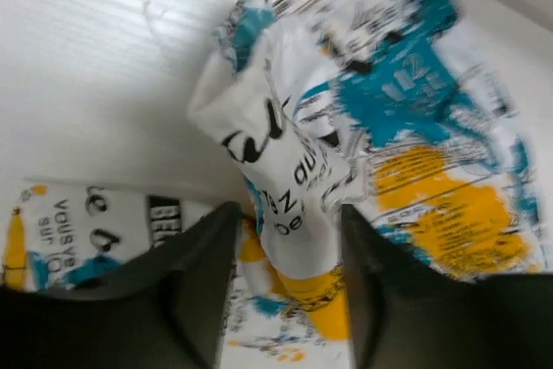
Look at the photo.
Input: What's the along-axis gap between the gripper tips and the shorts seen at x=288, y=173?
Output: Around 4.7cm forward.
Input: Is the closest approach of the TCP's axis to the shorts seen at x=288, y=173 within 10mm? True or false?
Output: false
